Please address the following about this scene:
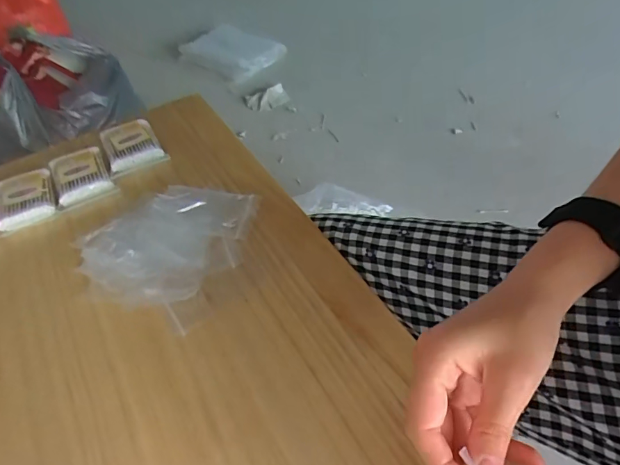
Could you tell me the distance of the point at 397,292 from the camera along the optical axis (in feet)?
1.304

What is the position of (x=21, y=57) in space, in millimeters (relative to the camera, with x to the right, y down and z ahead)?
(-764, -463, 1206)

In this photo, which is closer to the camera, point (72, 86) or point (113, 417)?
point (113, 417)

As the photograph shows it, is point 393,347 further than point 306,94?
No

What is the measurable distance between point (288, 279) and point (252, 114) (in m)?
1.360

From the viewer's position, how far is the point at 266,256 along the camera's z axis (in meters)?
0.411

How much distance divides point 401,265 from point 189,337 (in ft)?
0.642

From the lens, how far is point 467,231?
0.400 m

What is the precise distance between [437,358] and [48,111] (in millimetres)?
1171

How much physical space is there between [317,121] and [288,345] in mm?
1289

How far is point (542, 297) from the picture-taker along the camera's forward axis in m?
0.240

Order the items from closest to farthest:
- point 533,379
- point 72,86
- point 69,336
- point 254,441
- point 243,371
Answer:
1. point 533,379
2. point 254,441
3. point 243,371
4. point 69,336
5. point 72,86

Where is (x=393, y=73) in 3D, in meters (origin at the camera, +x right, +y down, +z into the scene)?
(0.267, -0.507, 1.394)

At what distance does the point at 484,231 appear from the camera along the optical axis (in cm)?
39.8

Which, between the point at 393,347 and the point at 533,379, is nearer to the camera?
the point at 533,379

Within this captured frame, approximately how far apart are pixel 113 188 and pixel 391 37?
36.86 inches

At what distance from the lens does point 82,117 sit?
1.112m

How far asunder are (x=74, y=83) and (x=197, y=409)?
125.2 cm

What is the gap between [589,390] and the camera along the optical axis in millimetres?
309

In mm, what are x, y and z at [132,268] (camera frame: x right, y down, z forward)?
(-163, 34, 402)

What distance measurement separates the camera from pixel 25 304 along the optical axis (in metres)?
0.401

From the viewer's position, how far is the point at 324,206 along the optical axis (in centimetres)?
90.5

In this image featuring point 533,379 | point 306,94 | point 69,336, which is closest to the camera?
point 533,379
